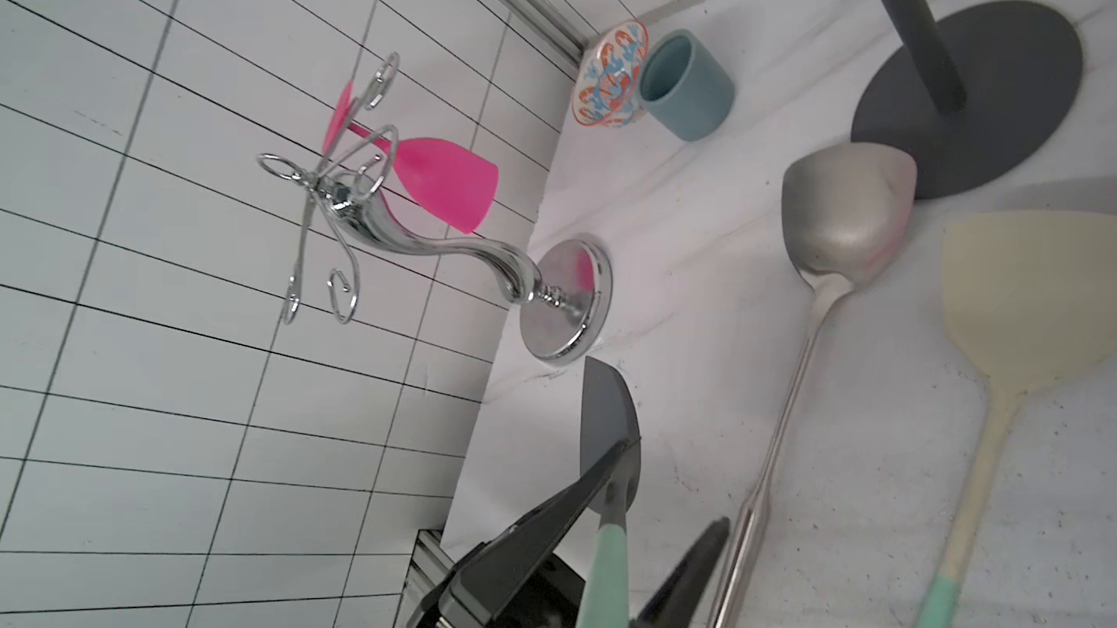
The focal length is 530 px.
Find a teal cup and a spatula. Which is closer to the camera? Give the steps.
Teal cup: pixel (685, 82), depth: about 49.7 cm
Spatula: pixel (1041, 275), depth: about 29.7 cm
Compare the depths: 29.7 < 49.7
Answer: spatula
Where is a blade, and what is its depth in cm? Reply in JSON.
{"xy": [611, 426], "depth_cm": 23.1}
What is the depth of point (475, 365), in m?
0.799
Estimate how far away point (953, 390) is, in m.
0.346
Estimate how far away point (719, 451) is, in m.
0.463
